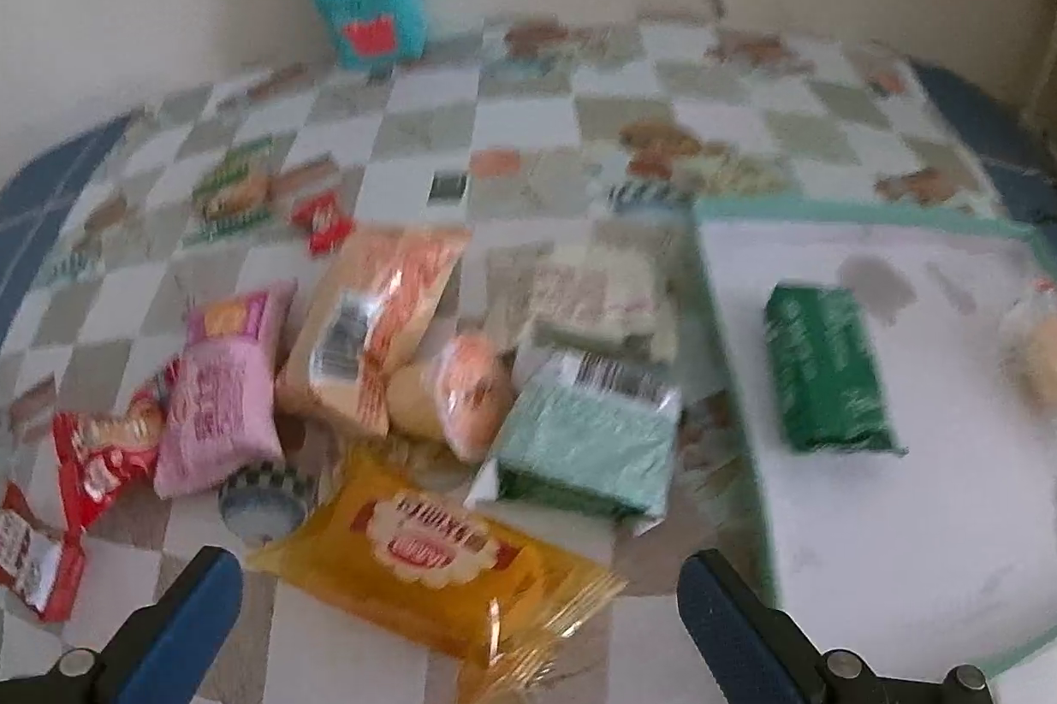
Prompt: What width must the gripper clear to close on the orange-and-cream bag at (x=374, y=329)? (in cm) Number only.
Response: 4.8

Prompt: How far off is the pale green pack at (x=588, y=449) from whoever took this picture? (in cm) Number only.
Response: 17.7

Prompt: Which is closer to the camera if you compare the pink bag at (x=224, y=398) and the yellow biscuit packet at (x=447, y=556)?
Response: yellow biscuit packet

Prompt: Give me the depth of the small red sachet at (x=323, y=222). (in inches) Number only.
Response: 10.6

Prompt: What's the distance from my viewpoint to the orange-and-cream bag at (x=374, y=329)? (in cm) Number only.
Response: 20.5

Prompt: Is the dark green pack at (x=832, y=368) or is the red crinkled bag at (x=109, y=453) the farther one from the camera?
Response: red crinkled bag

